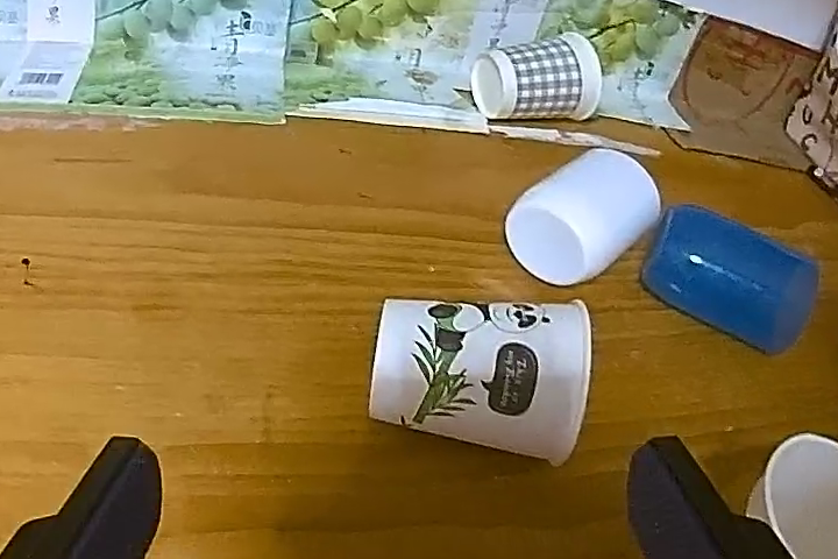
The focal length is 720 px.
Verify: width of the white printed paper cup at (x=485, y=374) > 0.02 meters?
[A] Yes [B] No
[A]
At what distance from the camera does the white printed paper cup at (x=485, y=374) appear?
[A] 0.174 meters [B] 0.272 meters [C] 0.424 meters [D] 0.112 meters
[B]
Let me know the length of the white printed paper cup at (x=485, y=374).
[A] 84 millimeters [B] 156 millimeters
[A]
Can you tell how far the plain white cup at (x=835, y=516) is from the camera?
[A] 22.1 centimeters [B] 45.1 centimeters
[A]
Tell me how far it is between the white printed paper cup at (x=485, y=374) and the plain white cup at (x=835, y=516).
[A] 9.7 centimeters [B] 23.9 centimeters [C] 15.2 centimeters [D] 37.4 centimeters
[C]
